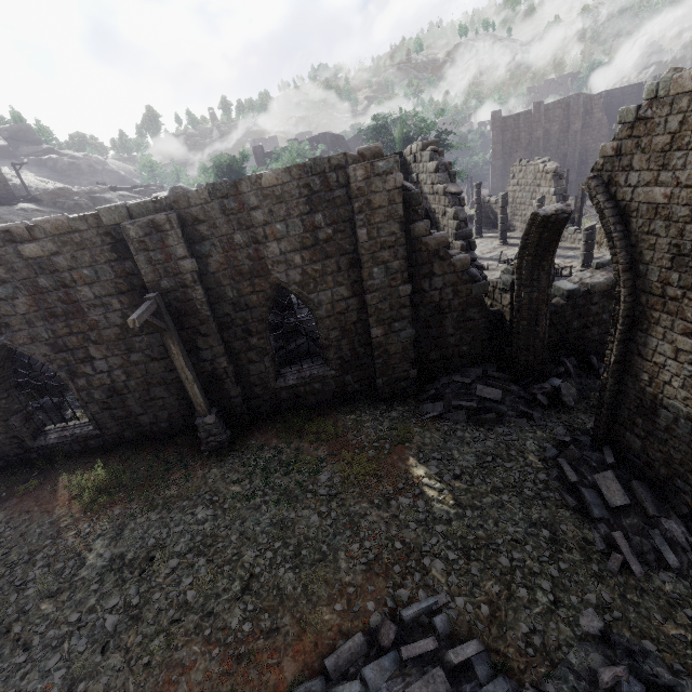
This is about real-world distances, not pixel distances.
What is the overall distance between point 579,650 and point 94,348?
12377 mm

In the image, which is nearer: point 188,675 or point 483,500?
point 188,675

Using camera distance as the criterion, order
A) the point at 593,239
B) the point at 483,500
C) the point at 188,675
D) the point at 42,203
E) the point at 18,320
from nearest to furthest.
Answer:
the point at 188,675, the point at 483,500, the point at 18,320, the point at 593,239, the point at 42,203

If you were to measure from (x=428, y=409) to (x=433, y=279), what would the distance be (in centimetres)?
398

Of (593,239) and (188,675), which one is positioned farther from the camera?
(593,239)

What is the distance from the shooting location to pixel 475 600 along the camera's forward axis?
6.11m

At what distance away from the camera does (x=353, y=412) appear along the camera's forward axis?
1102cm

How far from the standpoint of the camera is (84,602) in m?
6.69

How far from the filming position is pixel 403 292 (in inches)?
392

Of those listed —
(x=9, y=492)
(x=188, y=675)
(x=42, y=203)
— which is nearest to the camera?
(x=188, y=675)

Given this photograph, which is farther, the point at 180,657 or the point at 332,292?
the point at 332,292

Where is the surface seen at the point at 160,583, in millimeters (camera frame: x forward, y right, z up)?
(6863, -3678, -4708)

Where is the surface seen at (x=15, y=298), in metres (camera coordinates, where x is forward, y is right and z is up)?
(8.84, -8.44, 1.20)

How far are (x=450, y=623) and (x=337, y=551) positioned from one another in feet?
7.61

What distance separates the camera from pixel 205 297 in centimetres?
929

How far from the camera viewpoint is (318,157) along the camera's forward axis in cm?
838

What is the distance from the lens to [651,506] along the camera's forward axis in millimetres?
6715

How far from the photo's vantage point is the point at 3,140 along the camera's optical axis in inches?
3051

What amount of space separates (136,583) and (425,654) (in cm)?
563

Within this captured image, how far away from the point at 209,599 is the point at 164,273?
7.27m

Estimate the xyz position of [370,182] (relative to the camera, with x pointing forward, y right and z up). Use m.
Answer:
(8.59, 0.60, 4.06)

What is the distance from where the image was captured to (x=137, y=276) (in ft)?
29.6

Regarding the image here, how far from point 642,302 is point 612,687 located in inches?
241
